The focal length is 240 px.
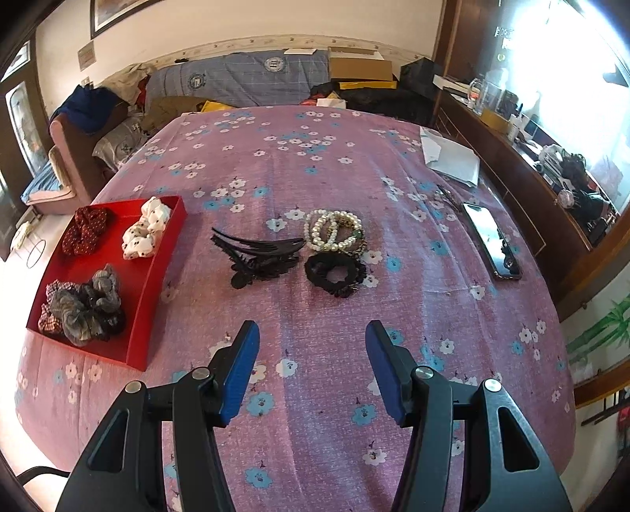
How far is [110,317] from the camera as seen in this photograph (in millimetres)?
187

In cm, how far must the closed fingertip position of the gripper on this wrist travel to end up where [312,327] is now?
10.9

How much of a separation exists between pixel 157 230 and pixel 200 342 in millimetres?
151

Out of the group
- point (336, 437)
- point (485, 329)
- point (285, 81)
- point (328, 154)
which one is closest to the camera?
point (336, 437)

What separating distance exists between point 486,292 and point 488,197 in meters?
0.259

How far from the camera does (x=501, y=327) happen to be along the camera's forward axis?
23.9 centimetres

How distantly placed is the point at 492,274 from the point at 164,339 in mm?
431

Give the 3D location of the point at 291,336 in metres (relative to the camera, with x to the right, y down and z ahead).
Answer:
(-0.022, 0.071, 0.228)

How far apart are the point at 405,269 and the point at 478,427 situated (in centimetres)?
24.9

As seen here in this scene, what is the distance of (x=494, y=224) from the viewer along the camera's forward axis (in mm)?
346

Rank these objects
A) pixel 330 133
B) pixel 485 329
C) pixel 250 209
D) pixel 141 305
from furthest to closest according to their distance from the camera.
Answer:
1. pixel 330 133
2. pixel 250 209
3. pixel 485 329
4. pixel 141 305

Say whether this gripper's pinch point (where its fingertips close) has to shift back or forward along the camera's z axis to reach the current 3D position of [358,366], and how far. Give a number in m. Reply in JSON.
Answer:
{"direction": "forward", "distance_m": 0.084}

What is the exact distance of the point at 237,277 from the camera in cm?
25.6

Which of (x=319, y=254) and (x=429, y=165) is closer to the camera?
(x=319, y=254)

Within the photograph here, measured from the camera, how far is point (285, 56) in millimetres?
1110

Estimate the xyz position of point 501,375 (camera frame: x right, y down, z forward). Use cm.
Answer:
(22.5, 13.6, 20.2)

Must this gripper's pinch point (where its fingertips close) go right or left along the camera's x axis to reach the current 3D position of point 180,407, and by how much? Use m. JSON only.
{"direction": "left", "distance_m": 0.040}

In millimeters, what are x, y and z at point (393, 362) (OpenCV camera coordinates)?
(29, 36, 80)

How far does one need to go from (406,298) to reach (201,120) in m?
0.668

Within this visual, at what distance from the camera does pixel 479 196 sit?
0.399m

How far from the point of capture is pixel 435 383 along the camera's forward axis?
6.6 centimetres

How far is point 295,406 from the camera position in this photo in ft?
0.618

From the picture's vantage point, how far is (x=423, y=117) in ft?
3.561

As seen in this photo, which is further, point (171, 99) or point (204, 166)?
point (171, 99)

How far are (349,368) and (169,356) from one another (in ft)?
0.595

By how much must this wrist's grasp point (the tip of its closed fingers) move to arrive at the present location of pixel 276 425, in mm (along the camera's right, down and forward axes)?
(-32, 107, 46)

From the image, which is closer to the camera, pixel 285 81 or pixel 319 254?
pixel 319 254
